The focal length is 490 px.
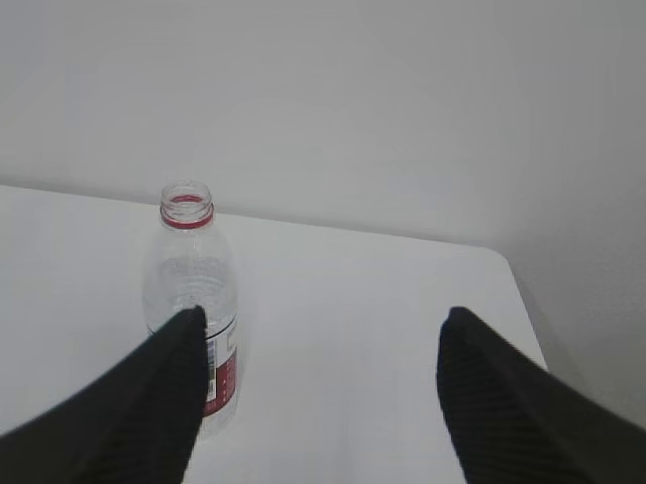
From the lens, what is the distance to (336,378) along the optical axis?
0.464 meters

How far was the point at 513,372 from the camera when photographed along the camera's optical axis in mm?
87

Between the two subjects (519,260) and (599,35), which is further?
(519,260)

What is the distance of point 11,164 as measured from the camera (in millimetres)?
639

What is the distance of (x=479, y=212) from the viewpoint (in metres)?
0.638

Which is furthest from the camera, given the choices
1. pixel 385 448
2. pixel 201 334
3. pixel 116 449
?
pixel 385 448

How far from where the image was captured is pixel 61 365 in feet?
1.439

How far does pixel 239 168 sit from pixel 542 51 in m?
0.361

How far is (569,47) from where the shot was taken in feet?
1.638

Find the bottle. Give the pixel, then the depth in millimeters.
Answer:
[193, 273], 311 millimeters

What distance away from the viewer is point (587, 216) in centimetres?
62.9

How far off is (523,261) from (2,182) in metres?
0.704

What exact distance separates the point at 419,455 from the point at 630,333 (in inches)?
19.95

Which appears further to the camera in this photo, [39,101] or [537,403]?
[39,101]

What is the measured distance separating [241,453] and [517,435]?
1.190 ft

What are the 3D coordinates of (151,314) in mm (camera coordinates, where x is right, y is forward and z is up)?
(-113, 323, -59)

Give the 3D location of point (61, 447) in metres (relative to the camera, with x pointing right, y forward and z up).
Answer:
(-0.035, 0.067, -0.030)

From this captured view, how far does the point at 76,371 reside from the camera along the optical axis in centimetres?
43.6
